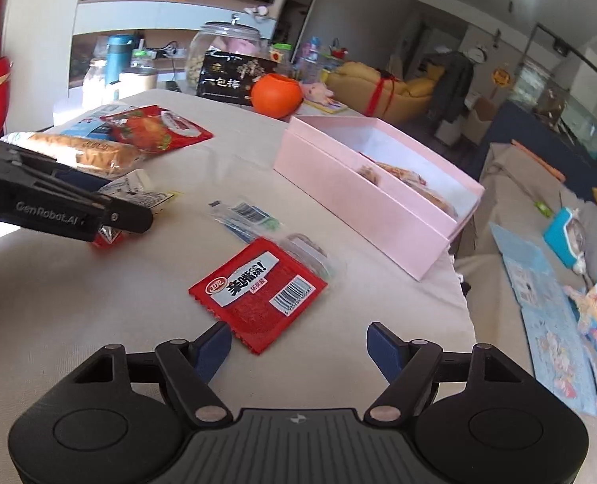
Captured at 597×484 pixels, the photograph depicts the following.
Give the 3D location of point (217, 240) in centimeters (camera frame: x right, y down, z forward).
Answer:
(-6.0, -0.1, 21.2)

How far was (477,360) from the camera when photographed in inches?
2.81

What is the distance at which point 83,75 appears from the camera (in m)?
1.22

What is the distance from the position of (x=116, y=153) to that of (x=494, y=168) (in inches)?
70.38

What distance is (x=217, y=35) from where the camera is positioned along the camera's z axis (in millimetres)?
776

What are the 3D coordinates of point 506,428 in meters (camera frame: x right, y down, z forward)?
(0.043, 0.038, 0.040)

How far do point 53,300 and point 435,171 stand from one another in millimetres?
439

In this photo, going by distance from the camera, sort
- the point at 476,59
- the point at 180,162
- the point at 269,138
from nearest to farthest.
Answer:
the point at 180,162 < the point at 269,138 < the point at 476,59

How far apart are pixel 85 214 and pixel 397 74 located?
4535mm

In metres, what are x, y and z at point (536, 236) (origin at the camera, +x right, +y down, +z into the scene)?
(0.833, -0.034, 0.788)

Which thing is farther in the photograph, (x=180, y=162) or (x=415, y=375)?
(x=180, y=162)

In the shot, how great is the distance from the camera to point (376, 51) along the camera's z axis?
4.08 m

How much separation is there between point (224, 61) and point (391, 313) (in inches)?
34.49

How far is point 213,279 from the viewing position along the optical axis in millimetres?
178

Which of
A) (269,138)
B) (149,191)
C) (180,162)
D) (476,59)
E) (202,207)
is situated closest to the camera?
(149,191)

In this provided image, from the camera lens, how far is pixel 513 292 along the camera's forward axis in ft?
1.57

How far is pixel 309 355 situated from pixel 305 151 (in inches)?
7.81

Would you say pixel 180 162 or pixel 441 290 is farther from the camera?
pixel 180 162

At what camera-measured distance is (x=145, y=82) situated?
19.12 inches

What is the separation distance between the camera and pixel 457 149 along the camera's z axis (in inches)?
130.64

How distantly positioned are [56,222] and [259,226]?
15.9 cm

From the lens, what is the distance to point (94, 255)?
16.5cm

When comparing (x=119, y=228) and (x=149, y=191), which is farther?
(x=149, y=191)
